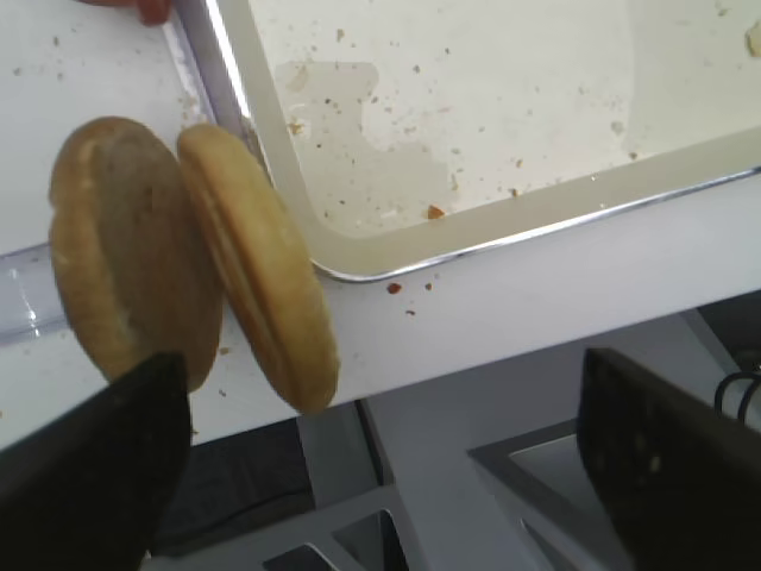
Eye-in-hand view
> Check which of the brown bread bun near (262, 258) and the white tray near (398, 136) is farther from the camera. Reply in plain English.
The white tray, I'd say.
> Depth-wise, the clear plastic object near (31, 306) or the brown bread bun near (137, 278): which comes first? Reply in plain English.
The brown bread bun is the nearer one.
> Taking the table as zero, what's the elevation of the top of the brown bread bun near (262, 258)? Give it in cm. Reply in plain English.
It reaches 9.6 cm.
